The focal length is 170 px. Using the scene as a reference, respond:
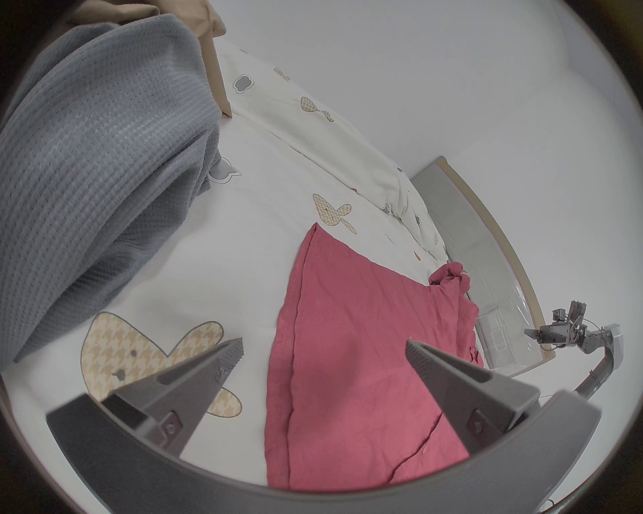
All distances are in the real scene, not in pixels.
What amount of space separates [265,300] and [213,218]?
0.239ft

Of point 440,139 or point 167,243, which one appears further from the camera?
point 440,139

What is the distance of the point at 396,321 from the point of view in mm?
180

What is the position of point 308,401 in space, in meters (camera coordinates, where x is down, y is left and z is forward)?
(0.085, 0.008, 0.084)

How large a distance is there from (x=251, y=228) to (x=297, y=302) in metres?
0.071

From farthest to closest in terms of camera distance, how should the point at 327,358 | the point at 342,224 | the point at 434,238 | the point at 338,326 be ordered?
the point at 434,238, the point at 342,224, the point at 338,326, the point at 327,358

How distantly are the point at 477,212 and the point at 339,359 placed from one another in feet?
4.050

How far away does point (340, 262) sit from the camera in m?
0.177

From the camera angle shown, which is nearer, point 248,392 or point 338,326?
point 248,392

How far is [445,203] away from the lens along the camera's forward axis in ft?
3.254

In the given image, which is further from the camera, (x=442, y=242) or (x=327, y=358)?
(x=442, y=242)

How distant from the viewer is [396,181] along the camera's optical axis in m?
0.427

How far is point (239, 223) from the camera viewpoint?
13.1 cm

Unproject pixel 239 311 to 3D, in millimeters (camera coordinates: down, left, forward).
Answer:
(33, 50, 98)

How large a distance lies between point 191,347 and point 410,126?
1211 millimetres

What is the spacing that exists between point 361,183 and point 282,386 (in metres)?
0.408

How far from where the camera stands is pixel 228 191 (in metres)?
0.139

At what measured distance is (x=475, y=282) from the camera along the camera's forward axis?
797mm

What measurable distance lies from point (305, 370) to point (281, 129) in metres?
0.367

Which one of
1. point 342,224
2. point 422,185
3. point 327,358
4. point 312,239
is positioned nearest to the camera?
point 327,358

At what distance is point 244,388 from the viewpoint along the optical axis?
0.075m

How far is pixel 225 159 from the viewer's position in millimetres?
157

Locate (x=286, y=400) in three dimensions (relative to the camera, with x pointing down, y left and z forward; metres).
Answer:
(0.079, 0.019, 0.078)
